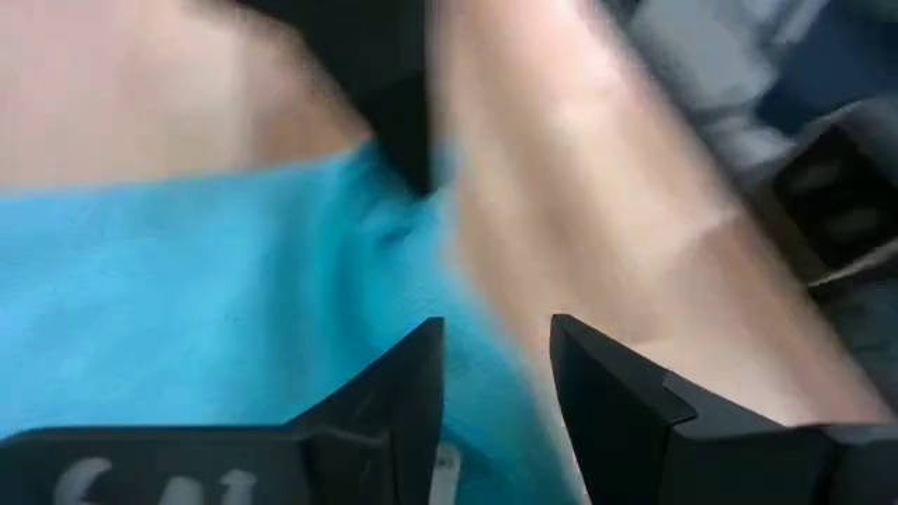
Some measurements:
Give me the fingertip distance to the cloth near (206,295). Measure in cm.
Roughly 9.0 cm

